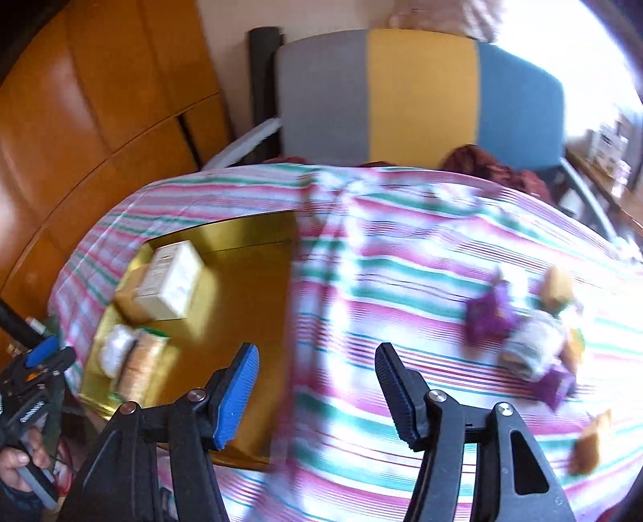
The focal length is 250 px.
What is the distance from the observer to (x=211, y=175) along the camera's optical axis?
1.668ft

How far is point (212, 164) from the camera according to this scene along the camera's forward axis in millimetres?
645

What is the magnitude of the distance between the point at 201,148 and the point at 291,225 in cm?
108.9

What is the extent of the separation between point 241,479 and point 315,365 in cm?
13.3

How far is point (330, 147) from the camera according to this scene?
85.2cm

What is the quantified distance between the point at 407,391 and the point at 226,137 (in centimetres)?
149.3

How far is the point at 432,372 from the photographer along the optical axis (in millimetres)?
201

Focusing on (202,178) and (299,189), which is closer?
(299,189)

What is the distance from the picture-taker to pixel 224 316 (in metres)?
0.276

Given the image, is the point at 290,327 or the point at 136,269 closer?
the point at 290,327

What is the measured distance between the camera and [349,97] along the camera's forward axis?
2.256 ft

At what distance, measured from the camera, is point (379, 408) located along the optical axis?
0.618 ft

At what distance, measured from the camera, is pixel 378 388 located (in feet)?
0.656

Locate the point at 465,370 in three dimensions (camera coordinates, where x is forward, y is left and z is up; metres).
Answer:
(0.195, -0.144, -0.087)

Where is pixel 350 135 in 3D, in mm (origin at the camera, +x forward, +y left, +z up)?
(787, -125, 532)

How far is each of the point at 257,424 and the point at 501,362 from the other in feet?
0.817

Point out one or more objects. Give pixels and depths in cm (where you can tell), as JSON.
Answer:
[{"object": "gold tin box", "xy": [249, 289], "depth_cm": 29.4}, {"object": "cream carton", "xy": [173, 281], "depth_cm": 26.9}, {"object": "small roll", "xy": [531, 349]}]

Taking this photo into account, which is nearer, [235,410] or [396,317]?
[235,410]
